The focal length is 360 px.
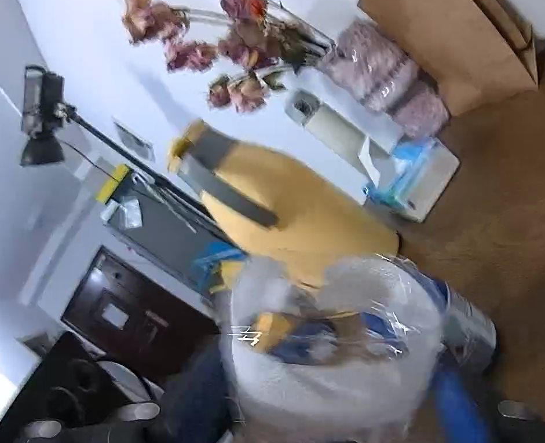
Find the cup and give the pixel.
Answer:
[333,362]

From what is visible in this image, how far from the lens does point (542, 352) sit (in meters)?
0.169

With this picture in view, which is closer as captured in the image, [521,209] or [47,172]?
[521,209]

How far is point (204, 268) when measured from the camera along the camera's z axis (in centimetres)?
276.5

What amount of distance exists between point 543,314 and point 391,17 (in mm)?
483

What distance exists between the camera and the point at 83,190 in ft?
11.818

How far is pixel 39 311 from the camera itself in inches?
143.69

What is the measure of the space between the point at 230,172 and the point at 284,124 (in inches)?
26.37

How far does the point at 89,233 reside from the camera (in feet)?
12.439

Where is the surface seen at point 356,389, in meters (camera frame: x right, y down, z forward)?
(0.022, 0.046, 0.087)

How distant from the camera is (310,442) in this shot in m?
0.088

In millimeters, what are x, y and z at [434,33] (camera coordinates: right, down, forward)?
(221, -280, 427)

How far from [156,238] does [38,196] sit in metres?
1.701

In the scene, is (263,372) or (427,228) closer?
(263,372)

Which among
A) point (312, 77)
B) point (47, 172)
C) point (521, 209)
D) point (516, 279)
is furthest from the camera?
point (47, 172)

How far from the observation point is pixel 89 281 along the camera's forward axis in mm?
3926

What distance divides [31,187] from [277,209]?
371.9cm

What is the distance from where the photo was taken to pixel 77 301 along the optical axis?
153.46 inches
